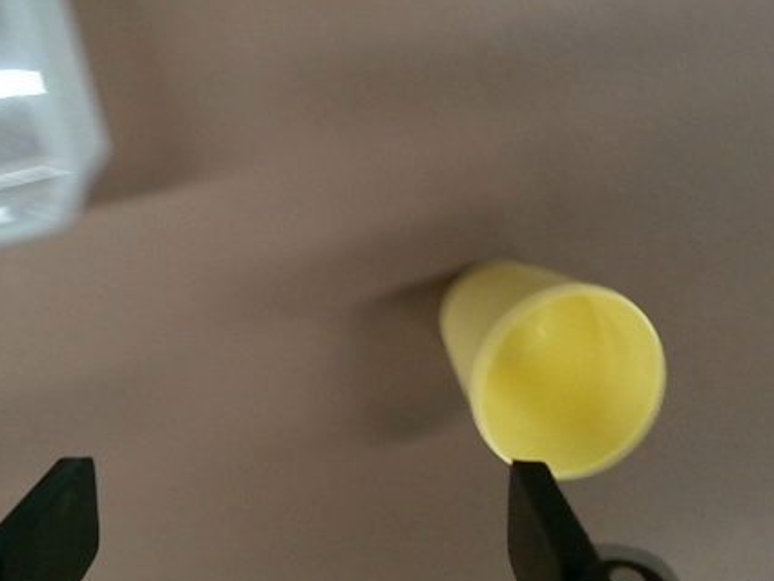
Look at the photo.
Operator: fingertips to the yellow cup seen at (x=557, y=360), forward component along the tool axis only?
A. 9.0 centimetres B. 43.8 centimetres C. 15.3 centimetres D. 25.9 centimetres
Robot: C. 15.3 centimetres
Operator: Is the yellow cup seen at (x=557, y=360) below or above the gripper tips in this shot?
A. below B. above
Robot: B. above
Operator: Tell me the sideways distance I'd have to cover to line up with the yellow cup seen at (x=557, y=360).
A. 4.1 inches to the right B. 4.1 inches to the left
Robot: A. 4.1 inches to the right
